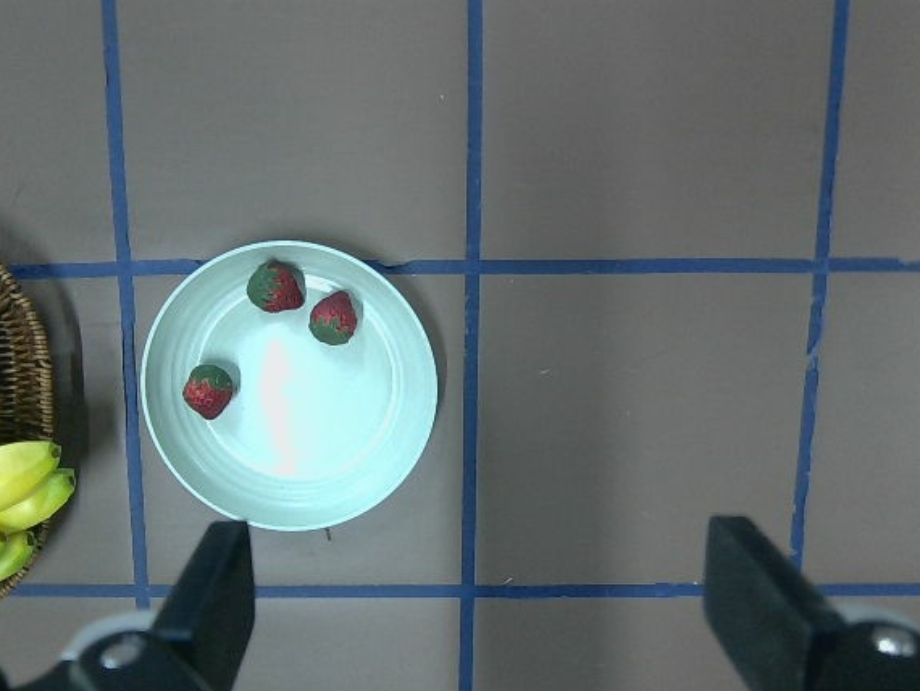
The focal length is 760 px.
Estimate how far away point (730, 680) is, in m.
0.56
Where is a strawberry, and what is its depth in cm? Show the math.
Location: (333, 317)
Opposite edges: (309, 327), (354, 313)
Size in pixels = √((354 − 309)² + (327 − 313)²) = 47 px
True size ≈ 3.1 cm
Distance from the camera = focal length × true size ÷ size in pixels = 760 × 3.1 ÷ 47 = 50.1 cm
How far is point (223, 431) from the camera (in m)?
0.53
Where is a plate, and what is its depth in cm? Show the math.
Location: (322, 433)
Opposite edges: (141, 385), (436, 385)
Size in pixels = 436 − 141 = 295 px
True size ≈ 19.8 cm
Distance from the camera = focal length × true size ÷ size in pixels = 760 × 19.8 ÷ 295 = 51.0 cm
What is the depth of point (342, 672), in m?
0.56
